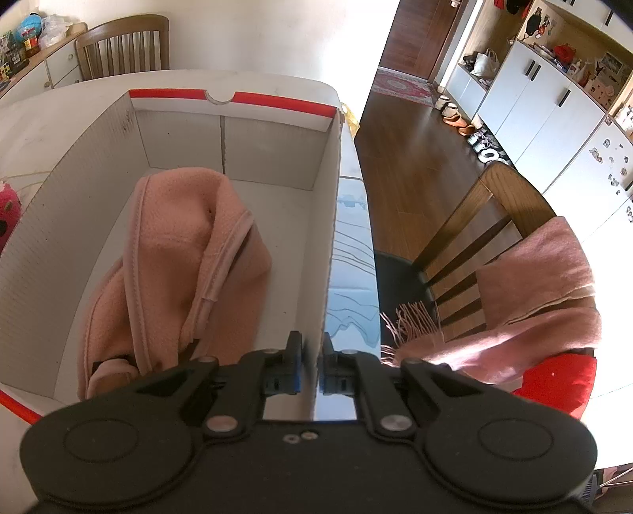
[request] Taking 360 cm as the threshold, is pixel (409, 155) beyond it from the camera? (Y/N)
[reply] N
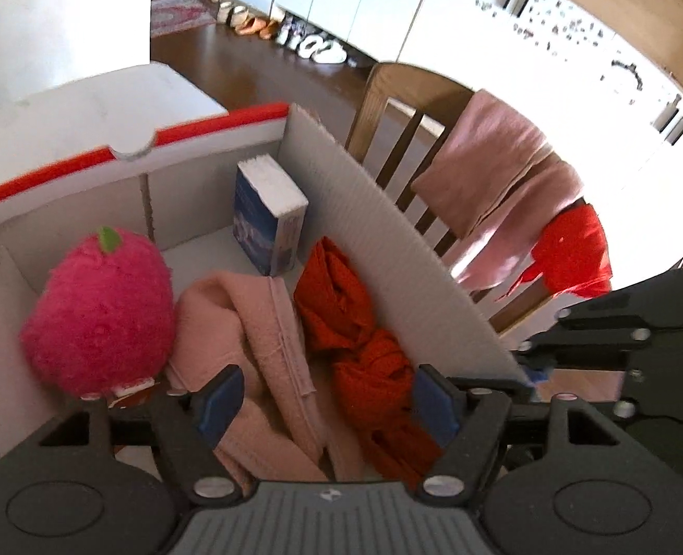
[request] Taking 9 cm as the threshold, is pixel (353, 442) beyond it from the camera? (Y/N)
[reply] Y
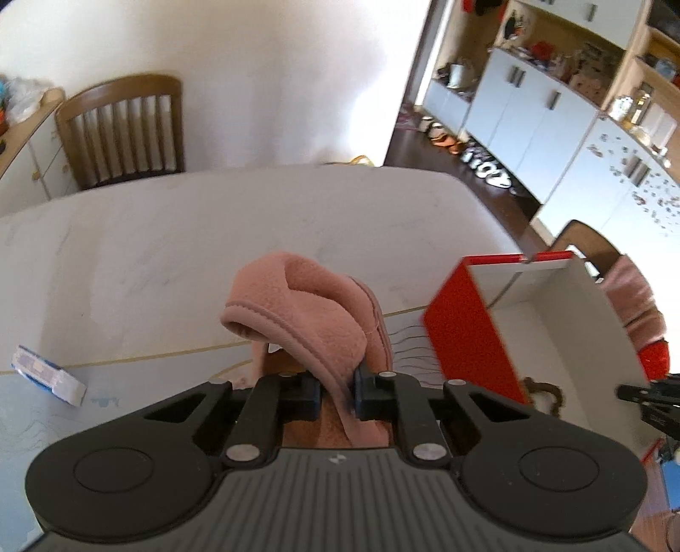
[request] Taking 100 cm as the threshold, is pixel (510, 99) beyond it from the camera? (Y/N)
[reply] Y
